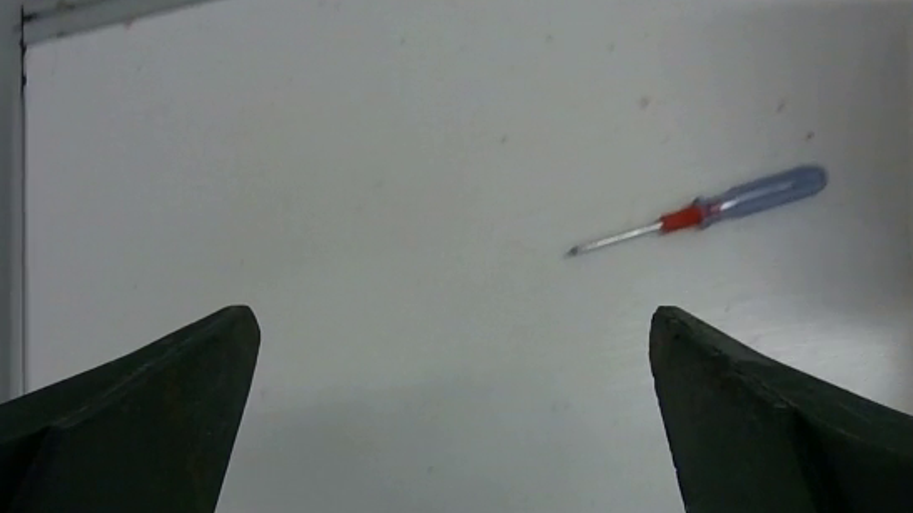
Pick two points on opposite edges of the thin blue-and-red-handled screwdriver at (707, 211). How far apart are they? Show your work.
Physical span ~ 16.4 cm
Opposite edges: (570, 255), (826, 174)
Span in the image = sqrt((826 - 570)**2 + (255 - 174)**2) = 269 px
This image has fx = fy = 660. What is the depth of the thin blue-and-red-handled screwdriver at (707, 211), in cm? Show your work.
Depth = focal length * physical span / span in the image = 660 * 16.4 / 269 = 40.2 cm
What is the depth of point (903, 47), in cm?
41.9
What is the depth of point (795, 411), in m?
0.084
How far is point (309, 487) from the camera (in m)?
0.420
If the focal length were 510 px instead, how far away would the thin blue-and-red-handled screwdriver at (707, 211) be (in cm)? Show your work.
Depth = focal length * physical span / span in the image = 510 * 16.4 / 269 = 31.1 cm
